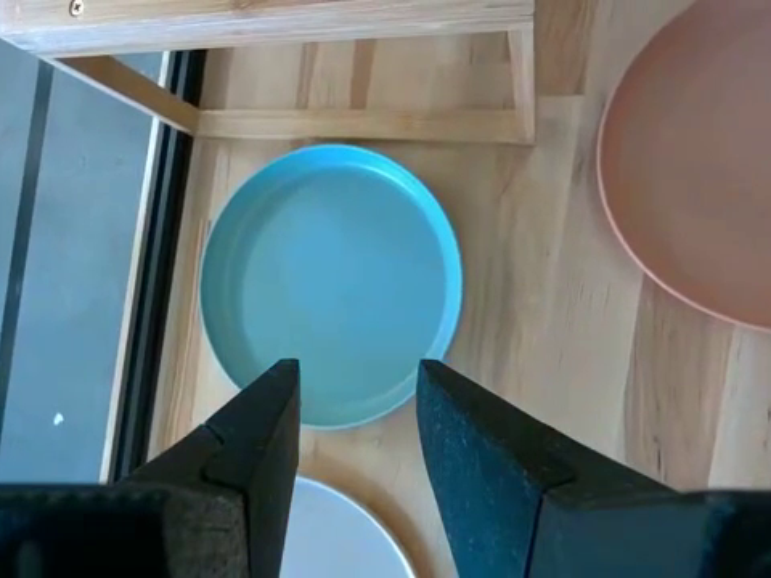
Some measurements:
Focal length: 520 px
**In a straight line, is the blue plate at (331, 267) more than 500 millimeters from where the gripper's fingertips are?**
nope

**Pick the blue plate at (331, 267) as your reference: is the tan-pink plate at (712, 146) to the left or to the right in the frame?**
right

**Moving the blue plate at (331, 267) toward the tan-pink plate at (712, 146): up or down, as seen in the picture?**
up

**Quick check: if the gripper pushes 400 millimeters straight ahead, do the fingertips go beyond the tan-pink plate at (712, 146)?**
yep

